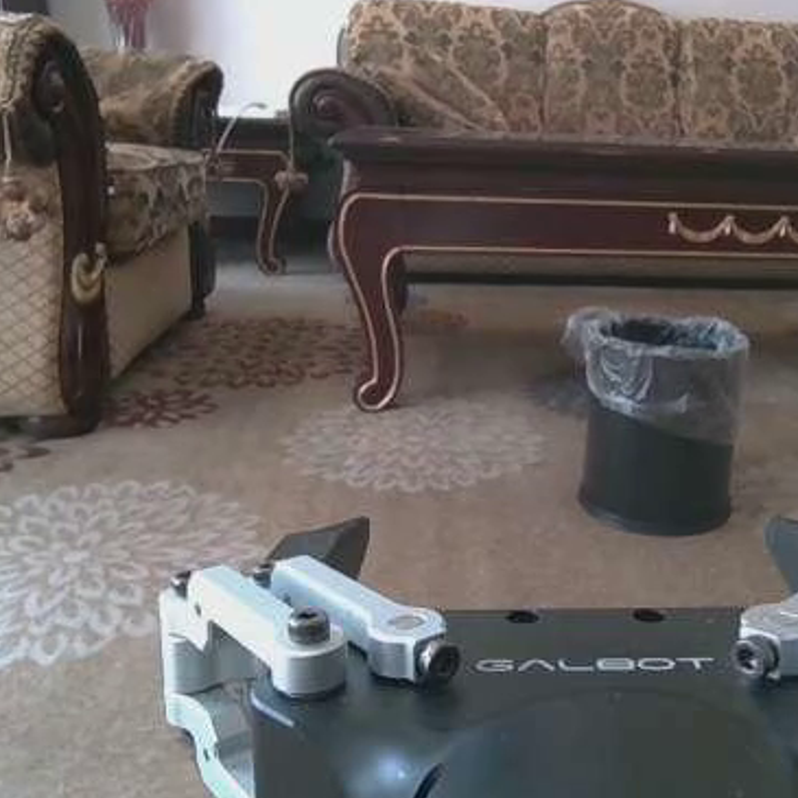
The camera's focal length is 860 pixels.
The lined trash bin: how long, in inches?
13.0 inches

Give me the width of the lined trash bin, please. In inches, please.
8.0 inches

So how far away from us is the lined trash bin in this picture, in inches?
44.6 inches

